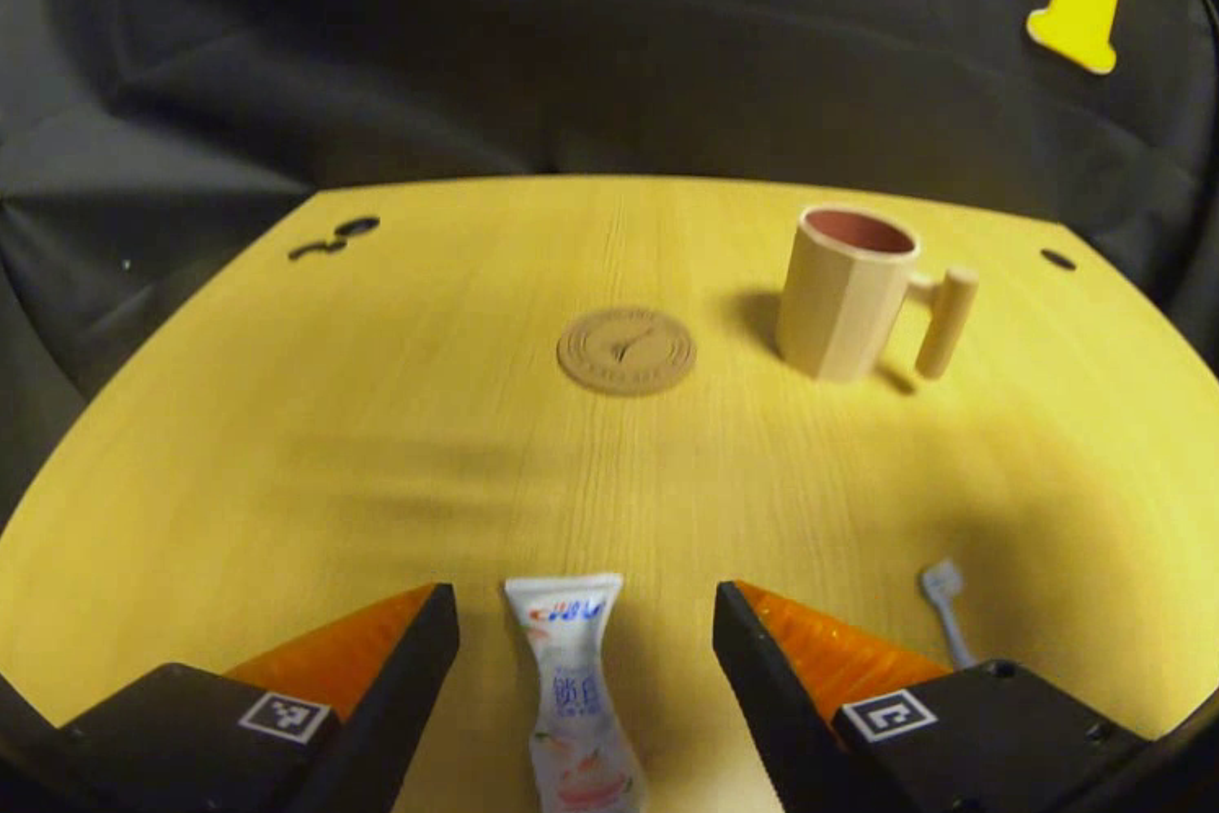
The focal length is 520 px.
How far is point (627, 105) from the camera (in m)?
0.521
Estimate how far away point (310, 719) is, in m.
0.063
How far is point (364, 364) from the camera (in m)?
0.356
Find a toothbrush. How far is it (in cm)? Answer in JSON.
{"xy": [940, 593], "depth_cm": 19.5}
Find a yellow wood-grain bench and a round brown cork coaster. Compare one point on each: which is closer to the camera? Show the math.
Yellow wood-grain bench: at (359, 449), depth ≈ 29.2 cm
Round brown cork coaster: at (629, 350), depth ≈ 35.7 cm
Depths: 29.2 < 35.7
Answer: yellow wood-grain bench
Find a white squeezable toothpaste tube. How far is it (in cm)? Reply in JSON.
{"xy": [575, 727], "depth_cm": 14.4}
